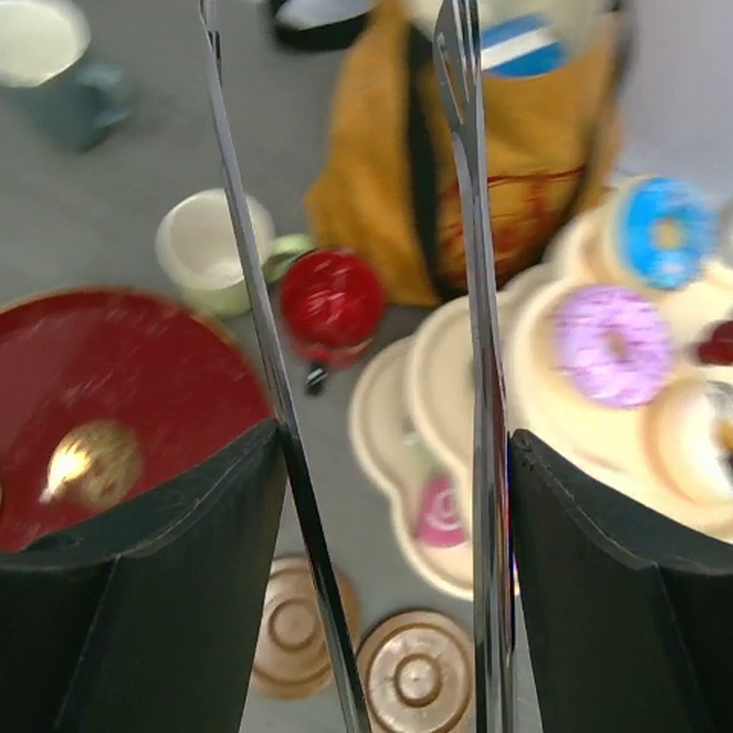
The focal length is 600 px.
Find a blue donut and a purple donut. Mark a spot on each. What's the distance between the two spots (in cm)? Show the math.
Blue donut: at (661, 199), depth ≈ 32.2 cm
Purple donut: at (613, 344), depth ≈ 30.1 cm
Offset in the image plane ≈ 8.6 cm
Depth offset = 32.2 − 30.1 = 2.1 cm
Straight-line distance = √(offset in the image plane² + depth offset²) = √(8.6² + 2.1²) = 8.9 cm
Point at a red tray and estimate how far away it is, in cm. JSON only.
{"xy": [57, 362], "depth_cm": 51.0}
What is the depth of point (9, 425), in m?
0.49
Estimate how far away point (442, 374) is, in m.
0.42
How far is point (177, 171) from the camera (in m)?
0.58
